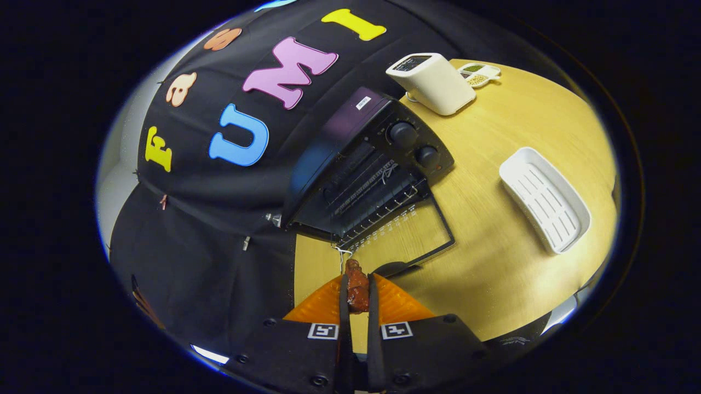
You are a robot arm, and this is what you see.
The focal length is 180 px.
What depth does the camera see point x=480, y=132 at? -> 10.2 inches.
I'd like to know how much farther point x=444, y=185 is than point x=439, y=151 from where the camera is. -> 2.0 inches.
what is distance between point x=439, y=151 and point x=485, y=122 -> 6.4 inches.
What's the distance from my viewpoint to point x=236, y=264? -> 30.7 inches.
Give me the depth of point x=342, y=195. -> 17.3 inches.
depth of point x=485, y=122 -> 9.9 inches.
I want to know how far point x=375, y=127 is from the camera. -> 8.0 inches.
